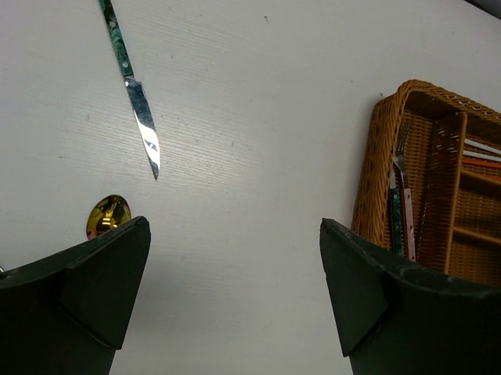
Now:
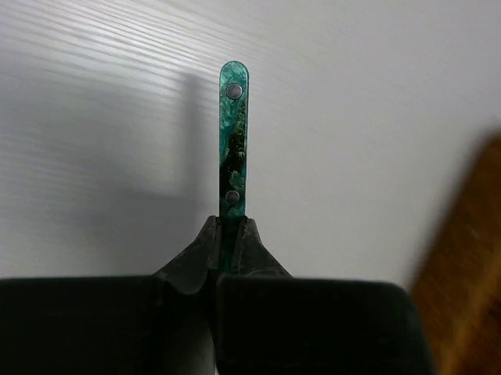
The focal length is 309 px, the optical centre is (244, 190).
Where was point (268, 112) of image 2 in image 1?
[241, 87]
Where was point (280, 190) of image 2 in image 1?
[253, 127]
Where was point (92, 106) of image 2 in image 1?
[161, 83]
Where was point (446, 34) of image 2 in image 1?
[331, 51]
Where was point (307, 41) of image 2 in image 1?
[255, 56]
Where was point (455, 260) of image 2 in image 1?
[373, 169]
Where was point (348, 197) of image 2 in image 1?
[295, 135]
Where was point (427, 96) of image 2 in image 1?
[331, 81]
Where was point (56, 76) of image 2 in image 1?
[148, 71]
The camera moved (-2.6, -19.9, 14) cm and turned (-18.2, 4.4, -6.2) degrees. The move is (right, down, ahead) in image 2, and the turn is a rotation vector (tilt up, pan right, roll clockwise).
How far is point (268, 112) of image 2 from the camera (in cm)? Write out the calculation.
Same point in image 1: (241, 87)
Lens distortion: small
With the camera's turn undone = (241, 87) rotated by (18.2, -4.4, 6.2) degrees = (234, -41)
Parallax in y = -41 - 112 = -153 px
Pixels from centre = -41 - 190 = -231 px
Depth = (focal length * move down - pixels from centre * move ahead) / parallax = (309 * (-19.9) - (-231) * 14) / (-153) = (-6149.1 - (-3234)) / (-153) = -2915.1 / (-153) = 19.1 cm
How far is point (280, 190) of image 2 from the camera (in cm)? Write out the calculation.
Same point in image 1: (253, 127)
Lens distortion: small
With the camera's turn undone = (253, 127) rotated by (18.2, -4.4, 6.2) degrees = (242, 14)
Parallax in y = 14 - 190 = -176 px
Pixels from centre = 14 - 190 = -176 px
Depth = (focal length * move down - pixels from centre * move ahead) / parallax = (309 * (-19.9) - (-176) * 14) / (-176) = (-6149.1 - (-2464)) / (-176) = -3685.1 / (-176) = 20.9 cm
